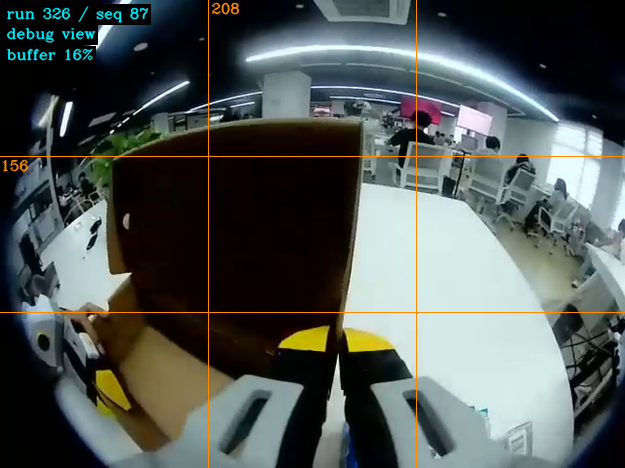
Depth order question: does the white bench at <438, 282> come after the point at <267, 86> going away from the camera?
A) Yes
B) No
B
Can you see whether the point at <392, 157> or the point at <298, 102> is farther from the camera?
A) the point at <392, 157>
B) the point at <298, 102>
B
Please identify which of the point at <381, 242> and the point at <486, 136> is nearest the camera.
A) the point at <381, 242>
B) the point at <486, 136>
A
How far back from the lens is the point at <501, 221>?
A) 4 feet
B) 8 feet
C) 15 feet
B
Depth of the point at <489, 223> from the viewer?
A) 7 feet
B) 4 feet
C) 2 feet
A
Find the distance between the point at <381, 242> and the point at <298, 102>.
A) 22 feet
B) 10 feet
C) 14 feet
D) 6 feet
C
